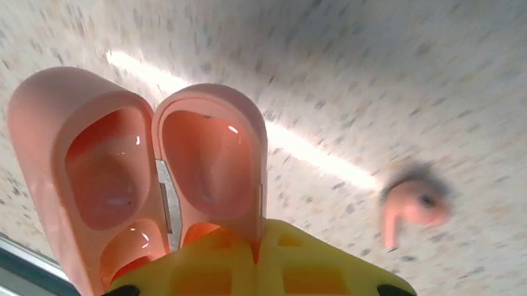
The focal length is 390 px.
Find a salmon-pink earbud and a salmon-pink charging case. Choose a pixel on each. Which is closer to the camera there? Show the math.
Salmon-pink earbud: at (413, 202), depth: about 13.6 cm
Salmon-pink charging case: at (88, 140), depth: about 8.0 cm
Compare the depths: 8.0 < 13.6
Closer to the camera: salmon-pink charging case
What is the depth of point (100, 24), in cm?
14.9
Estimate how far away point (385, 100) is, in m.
0.139
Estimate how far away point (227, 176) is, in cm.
8.1
